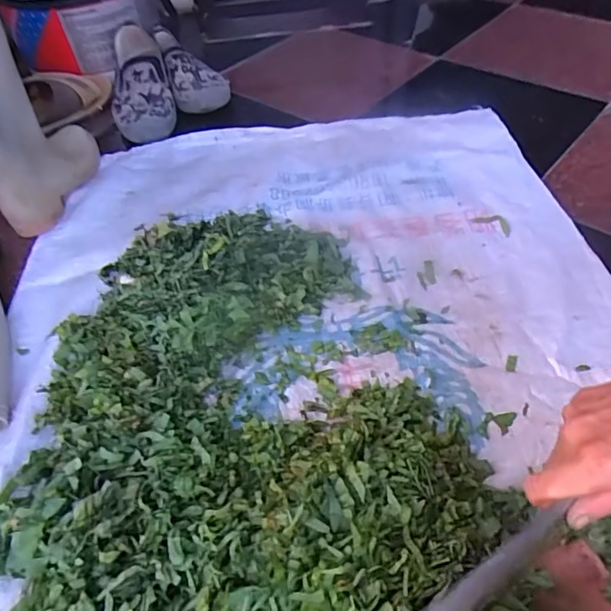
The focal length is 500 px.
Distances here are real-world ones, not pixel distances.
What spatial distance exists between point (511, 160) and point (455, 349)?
35.4 cm

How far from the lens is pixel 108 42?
0.905 m

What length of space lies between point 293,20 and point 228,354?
33.81 inches

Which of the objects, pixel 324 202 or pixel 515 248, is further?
pixel 324 202

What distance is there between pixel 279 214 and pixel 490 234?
26.6cm

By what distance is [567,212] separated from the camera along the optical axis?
636 millimetres

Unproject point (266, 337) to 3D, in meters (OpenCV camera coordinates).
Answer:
(-0.041, 0.033, 0.526)

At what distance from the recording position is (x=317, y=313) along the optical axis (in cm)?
54.1

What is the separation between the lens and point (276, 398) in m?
0.475

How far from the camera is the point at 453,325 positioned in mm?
515

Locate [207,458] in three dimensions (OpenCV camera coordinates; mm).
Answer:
(-80, 124, 407)

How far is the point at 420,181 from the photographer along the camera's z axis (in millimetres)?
691

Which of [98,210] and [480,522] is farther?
[98,210]

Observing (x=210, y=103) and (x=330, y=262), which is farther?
(x=210, y=103)

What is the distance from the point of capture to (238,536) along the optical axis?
0.361 metres

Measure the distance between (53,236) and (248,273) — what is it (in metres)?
0.298

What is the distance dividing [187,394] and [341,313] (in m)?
0.182

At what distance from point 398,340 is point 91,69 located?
2.596 ft

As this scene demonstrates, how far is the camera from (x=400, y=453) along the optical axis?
1.273 ft

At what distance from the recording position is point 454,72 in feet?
2.958

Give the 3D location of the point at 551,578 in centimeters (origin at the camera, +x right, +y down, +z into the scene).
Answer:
(17.2, 19.1, 35.0)

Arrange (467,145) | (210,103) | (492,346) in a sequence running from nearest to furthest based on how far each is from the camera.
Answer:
1. (492,346)
2. (467,145)
3. (210,103)

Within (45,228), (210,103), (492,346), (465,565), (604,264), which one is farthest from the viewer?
(210,103)
